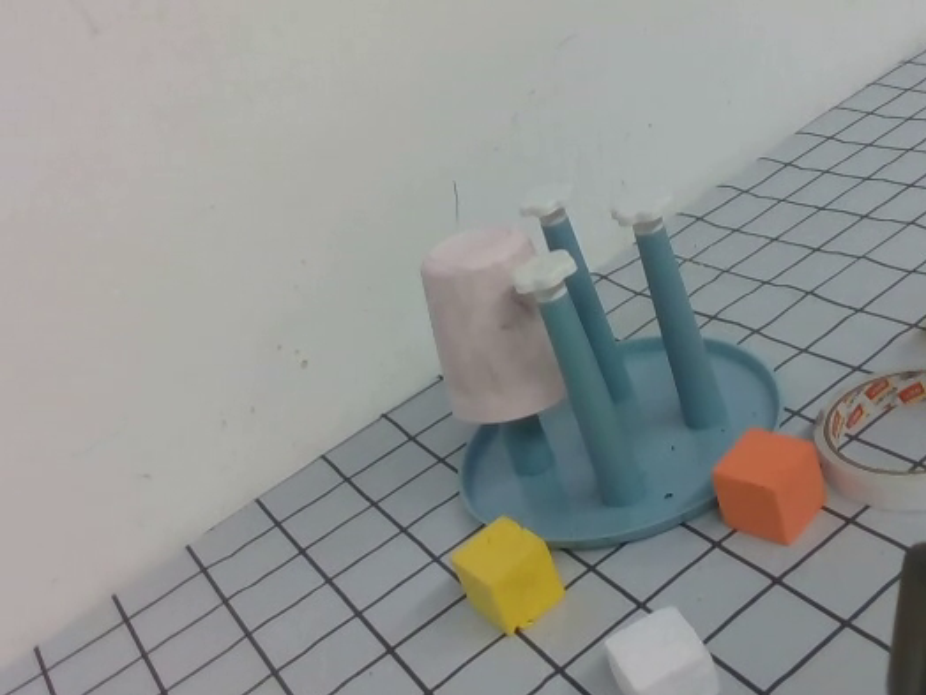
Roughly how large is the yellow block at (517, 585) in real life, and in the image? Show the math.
Physical size: about 4.8 cm
Opposite edges: (477, 535), (541, 615)
Size in the image = sqrt((541 - 477)^2 + (615 - 535)^2) = 102 px
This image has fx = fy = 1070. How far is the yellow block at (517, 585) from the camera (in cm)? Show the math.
Depth = focal length * physical size / size in the image = 1070 * 4.8 / 102 = 50.4 cm
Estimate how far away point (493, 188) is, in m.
0.770
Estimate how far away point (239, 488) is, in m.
0.709
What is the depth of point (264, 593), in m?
0.617
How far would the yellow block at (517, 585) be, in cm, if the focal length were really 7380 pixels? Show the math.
Depth = focal length * physical size / size in the image = 7380 * 4.8 / 102 = 347.3 cm
